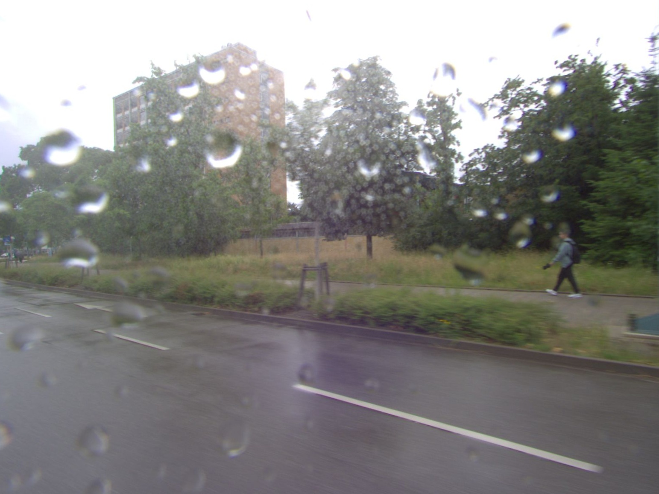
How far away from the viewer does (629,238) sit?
14.5 metres

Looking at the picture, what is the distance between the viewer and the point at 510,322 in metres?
6.61

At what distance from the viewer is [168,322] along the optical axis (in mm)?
9461

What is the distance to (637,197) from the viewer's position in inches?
549

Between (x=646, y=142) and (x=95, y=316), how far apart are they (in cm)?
1808

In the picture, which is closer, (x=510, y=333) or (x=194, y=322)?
(x=510, y=333)

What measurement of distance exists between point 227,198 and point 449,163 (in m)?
14.5

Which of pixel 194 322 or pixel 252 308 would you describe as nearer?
pixel 194 322

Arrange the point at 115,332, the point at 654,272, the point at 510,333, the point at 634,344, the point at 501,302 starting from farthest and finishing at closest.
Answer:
the point at 654,272, the point at 115,332, the point at 501,302, the point at 510,333, the point at 634,344

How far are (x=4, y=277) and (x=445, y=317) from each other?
28881 millimetres

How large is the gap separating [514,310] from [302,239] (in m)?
31.3

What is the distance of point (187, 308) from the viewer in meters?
11.9

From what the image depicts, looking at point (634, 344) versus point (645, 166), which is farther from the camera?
point (645, 166)

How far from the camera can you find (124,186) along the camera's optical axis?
31.6m

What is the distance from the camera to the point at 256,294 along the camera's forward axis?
10.8 meters

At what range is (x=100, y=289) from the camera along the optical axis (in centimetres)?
1679

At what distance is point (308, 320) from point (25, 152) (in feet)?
254

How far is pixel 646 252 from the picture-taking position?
1350cm

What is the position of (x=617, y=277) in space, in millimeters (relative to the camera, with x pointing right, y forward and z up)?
(8324, 12314, -856)

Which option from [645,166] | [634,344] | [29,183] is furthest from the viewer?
[29,183]

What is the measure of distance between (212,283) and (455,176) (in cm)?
1814

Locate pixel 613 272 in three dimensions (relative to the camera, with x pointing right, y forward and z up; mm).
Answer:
(8300, 12439, -728)

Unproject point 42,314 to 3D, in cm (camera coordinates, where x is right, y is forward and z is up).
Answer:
(-755, 1085, -170)
